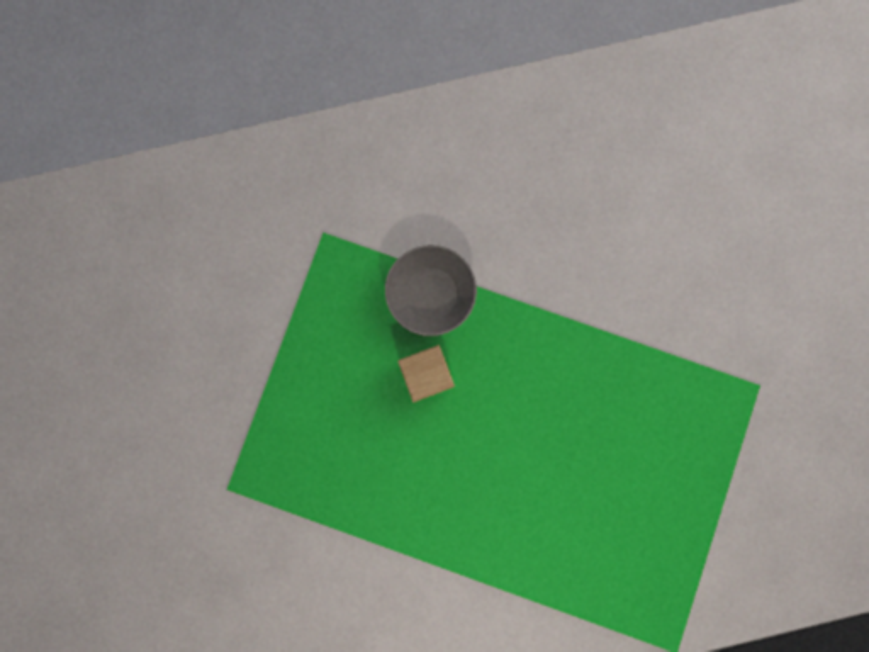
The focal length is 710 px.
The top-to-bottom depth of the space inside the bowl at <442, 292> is 30 mm.
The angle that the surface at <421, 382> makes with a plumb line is 90 degrees.
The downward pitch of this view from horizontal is 85 degrees.
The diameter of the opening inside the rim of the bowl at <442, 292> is 90 mm.
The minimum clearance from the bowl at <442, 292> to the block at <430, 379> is 11 mm.
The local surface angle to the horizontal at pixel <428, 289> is 0 degrees.
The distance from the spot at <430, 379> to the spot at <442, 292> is 103 mm.
